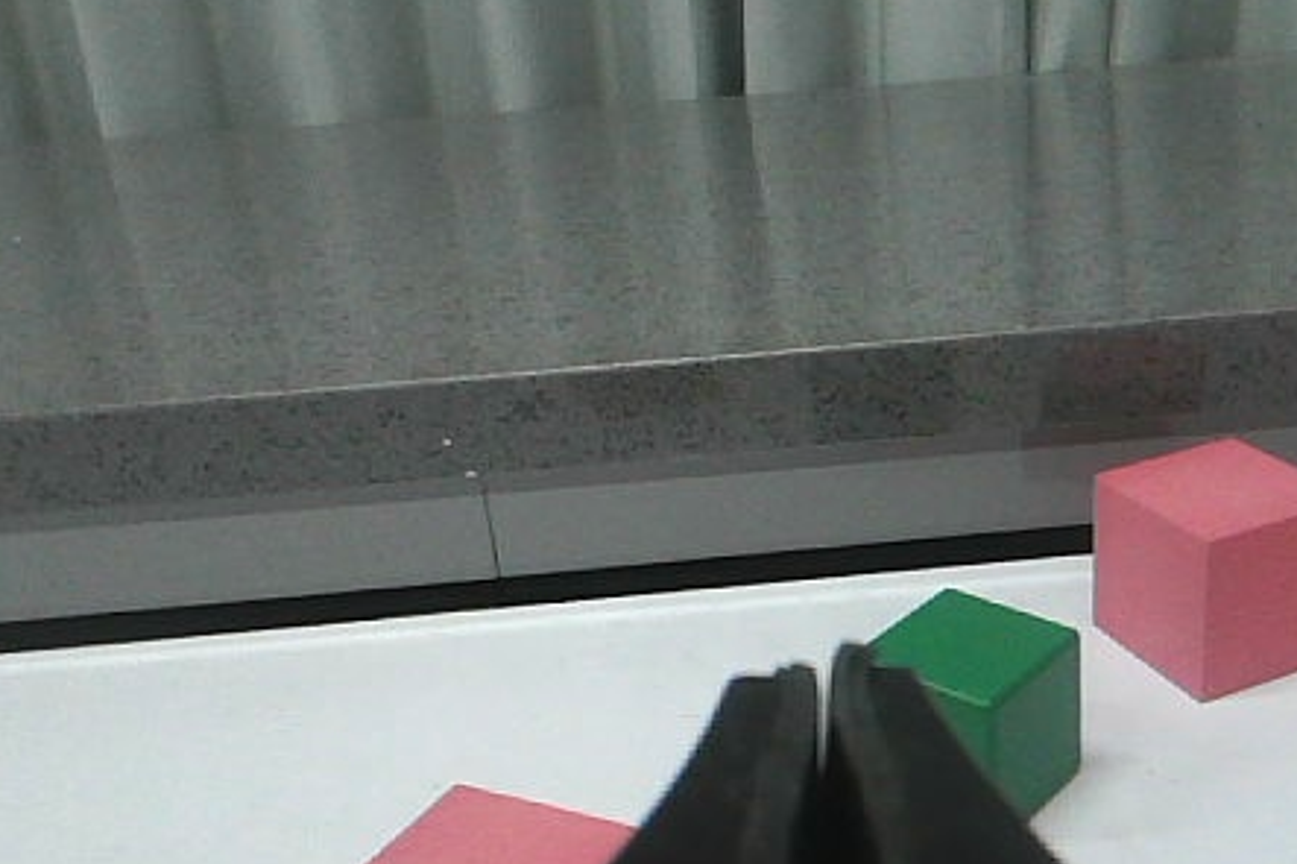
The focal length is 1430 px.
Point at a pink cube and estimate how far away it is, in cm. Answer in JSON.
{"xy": [1222, 543], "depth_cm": 44.5}
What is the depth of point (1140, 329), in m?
0.527
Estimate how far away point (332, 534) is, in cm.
55.5
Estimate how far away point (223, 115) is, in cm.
111.9
